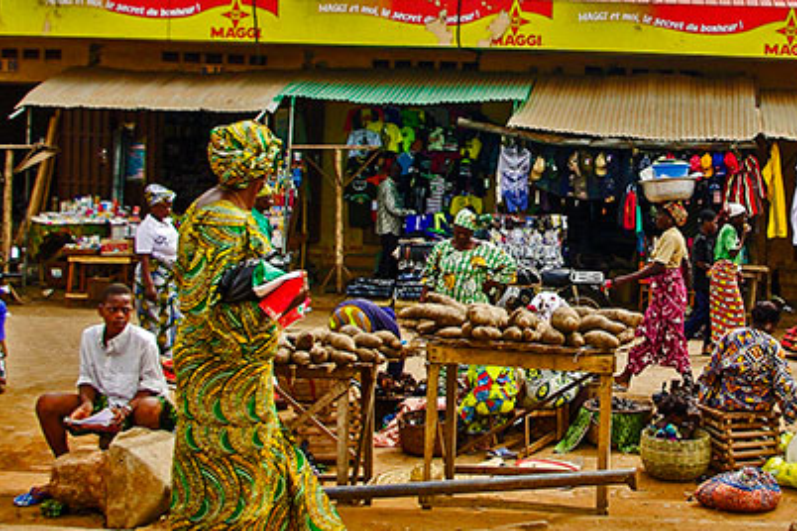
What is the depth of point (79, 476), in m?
4.91
